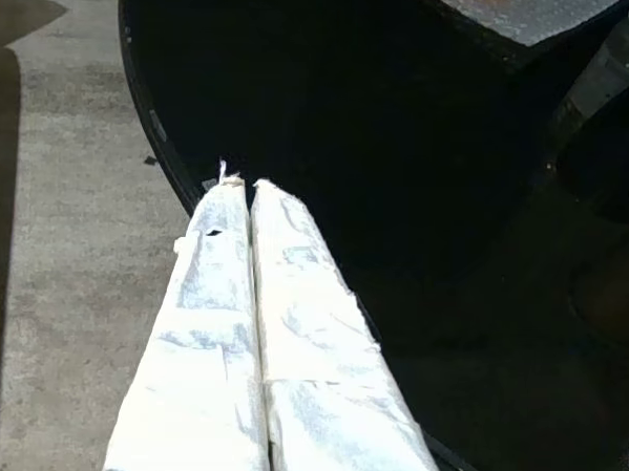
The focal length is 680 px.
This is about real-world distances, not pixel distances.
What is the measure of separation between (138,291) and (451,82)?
1.555ft

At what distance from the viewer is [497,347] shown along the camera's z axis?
1.229ft

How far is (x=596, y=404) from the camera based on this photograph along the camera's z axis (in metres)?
0.370

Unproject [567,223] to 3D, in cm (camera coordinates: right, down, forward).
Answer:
(14.9, -0.7, 44.8)

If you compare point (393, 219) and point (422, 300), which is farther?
point (393, 219)

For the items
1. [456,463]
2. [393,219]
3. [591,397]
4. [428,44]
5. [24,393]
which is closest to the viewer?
[456,463]

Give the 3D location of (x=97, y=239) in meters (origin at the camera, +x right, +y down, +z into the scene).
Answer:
(-0.283, 0.006, 0.846)

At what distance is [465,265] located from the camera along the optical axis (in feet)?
1.326

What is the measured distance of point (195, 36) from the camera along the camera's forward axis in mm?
466

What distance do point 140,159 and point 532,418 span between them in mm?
717

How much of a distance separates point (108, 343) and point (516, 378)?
528 millimetres

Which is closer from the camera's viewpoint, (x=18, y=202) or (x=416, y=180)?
(x=416, y=180)

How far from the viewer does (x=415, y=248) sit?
0.401 metres

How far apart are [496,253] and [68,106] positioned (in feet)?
2.477

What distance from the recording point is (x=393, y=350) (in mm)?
353

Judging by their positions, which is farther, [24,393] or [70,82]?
[70,82]

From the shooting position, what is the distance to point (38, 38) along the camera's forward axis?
41.15 inches

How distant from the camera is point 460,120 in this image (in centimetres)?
48.5

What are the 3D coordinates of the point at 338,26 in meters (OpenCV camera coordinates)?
(0.015, -0.155, 0.516)

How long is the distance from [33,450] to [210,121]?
45.1 cm

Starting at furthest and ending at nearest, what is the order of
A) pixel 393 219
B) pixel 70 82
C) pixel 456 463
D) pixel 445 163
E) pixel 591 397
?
pixel 70 82, pixel 445 163, pixel 393 219, pixel 591 397, pixel 456 463

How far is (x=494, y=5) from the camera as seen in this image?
1.880 ft

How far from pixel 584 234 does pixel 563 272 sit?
0.125 feet
